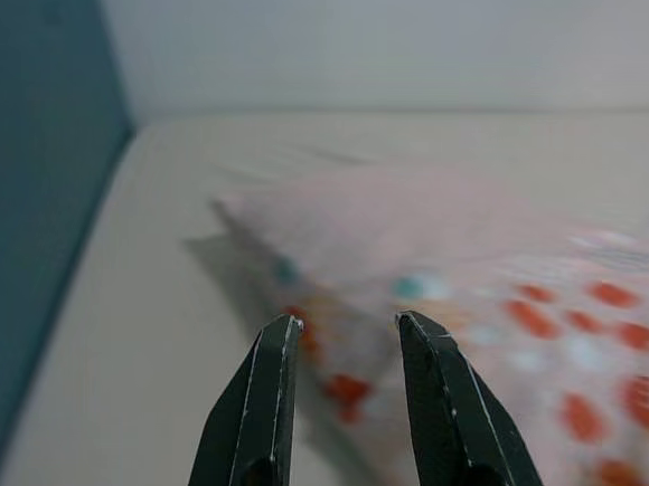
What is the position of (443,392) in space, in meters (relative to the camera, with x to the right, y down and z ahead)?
(0.021, 0.027, 0.081)

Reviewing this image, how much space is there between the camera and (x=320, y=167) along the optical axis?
0.81 meters

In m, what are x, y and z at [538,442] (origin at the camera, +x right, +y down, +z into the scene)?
(0.135, 0.127, 0.287)

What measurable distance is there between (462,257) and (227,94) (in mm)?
672

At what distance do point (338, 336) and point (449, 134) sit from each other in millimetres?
636

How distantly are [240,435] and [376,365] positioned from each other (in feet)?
1.02

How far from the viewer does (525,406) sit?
0.30 m

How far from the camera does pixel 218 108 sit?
92.8cm

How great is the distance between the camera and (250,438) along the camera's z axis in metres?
0.07

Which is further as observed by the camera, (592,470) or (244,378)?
(592,470)

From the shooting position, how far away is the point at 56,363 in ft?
1.58

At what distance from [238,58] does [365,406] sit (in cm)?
72.8

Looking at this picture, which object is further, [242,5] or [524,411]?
[242,5]

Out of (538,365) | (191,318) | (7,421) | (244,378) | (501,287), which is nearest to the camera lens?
(244,378)

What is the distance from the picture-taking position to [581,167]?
2.816 ft

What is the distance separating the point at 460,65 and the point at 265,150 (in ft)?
1.45

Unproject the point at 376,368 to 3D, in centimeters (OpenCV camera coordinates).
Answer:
(4.2, 10.1, 36.8)

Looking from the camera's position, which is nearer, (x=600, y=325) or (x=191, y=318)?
(x=600, y=325)

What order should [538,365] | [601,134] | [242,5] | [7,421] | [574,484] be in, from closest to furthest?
[574,484] < [538,365] < [7,421] < [242,5] < [601,134]

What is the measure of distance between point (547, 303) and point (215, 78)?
2.470 feet

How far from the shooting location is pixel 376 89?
95.1 centimetres

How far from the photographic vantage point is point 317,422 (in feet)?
1.46

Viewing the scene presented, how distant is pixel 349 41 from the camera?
885mm
